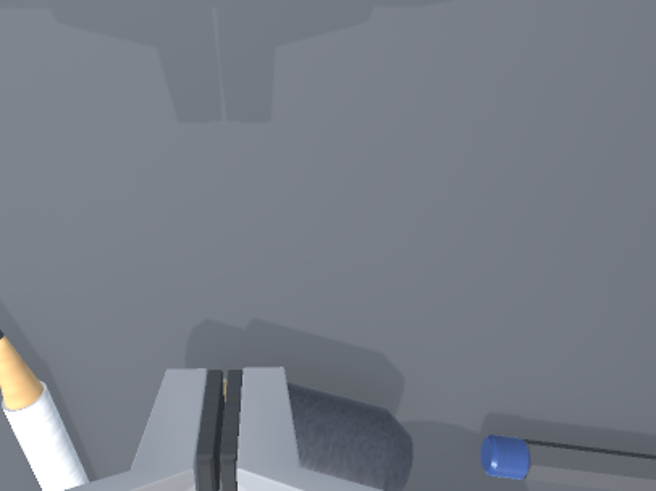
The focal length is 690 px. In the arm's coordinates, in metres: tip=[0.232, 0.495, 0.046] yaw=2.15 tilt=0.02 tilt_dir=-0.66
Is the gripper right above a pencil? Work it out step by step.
Pencil: at (648, 474)
Going straight down, the gripper lands at: (244, 247)
Error right in the image ≈ 0.102 m
Error up in the image ≈ -0.063 m
Image right, in the arm's axes = (cos(yaw), sin(yaw)) = (cos(2.15), sin(2.15)) = (-0.547, 0.837)
Image up, in the arm's axes = (-sin(yaw), cos(yaw)) = (-0.837, -0.547)
Move = error right × image right + error up × image up = 0.102 × (-0.547, 0.837) + (-0.063) × (-0.837, -0.547) = (-0.003, 0.120) m
Goal = tip + move = (0.232, 0.495) + (-0.003, 0.120) = (0.229, 0.615) m
Length of the move = √((-0.003)² + 0.120²) = 0.120 m
Lined up (within 0.02 m)? 0.120 ≥ 0.02, so no
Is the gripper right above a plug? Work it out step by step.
Plug: at (349, 438)
Going straight down, the gripper lands at: (244, 247)
Error right in the image ≈ 0.024 m
Error up in the image ≈ -0.041 m
Image right, in the arm's axes = (cos(yaw), sin(yaw)) = (cos(2.15), sin(2.15)) = (-0.547, 0.837)
Image up, in the arm's axes = (-sin(yaw), cos(yaw)) = (-0.837, -0.547)
Move = error right × image right + error up × image up = 0.024 × (-0.547, 0.837) + (-0.041) × (-0.837, -0.547) = (0.021, 0.043) m
Goal = tip + move = (0.232, 0.495) + (0.021, 0.043) = (0.253, 0.538) m
Length of the move = √(0.021² + 0.043²) = 0.048 m
Lined up (within 0.02 m)? 0.048 ≥ 0.02, so no
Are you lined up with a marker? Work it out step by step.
Marker: at (49, 449)
Going straight down, the gripper lands at: (244, 247)
Error right in the image ≈ -0.052 m
Error up in the image ≈ -0.052 m
Image right, in the arm's axes = (cos(yaw), sin(yaw)) = (cos(2.15), sin(2.15)) = (-0.547, 0.837)
Image up, in the arm's axes = (-sin(yaw), cos(yaw)) = (-0.837, -0.547)
Move = error right × image right + error up × image up = -0.052 × (-0.547, 0.837) + (-0.052) × (-0.837, -0.547) = (0.072, -0.015) m
Goal = tip + move = (0.232, 0.495) + (0.072, -0.015) = (0.304, 0.480) m
Length of the move = √(0.072² + (-0.015)²) = 0.074 m
Lined up (within 0.02 m)? 0.074 ≥ 0.02, so no
